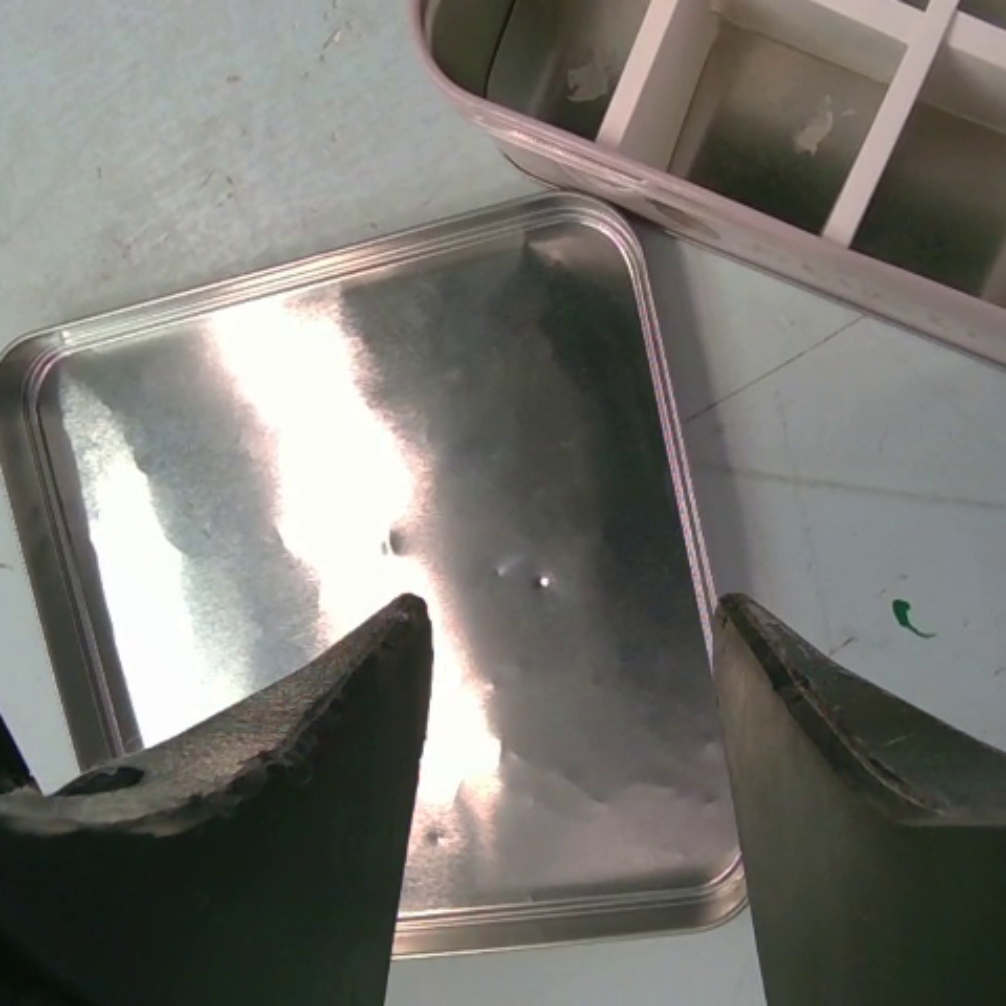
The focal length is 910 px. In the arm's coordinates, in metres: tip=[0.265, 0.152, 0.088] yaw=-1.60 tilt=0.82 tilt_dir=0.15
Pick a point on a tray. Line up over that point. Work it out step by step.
Tray: at (344, 430)
Going straight down, the gripper lands at: (632, 547)
Offset right in the picture ~ -0.076 m
Offset up in the picture ~ 0.030 m
Picture right, in the arm's axes = (cos(yaw), sin(yaw)) = (cos(-1.60), sin(-1.60)) = (-0.029, -1.000)
Picture up, in the arm's axes = (-sin(yaw), cos(yaw)) = (1.000, -0.029)
Move = offset right * picture right + offset up * picture up = -0.076 * (-0.029, -1.000) + 0.030 * (1.000, -0.029) = (0.032, 0.075) m
Goal = tip + move = (0.265, 0.152) + (0.032, 0.075) = (0.297, 0.227) m
Distance to move = sqrt(0.032**2 + 0.075**2) = 0.082 m
Lined up before the move (within 0.02 m)? 0.082 >= 0.02, so no
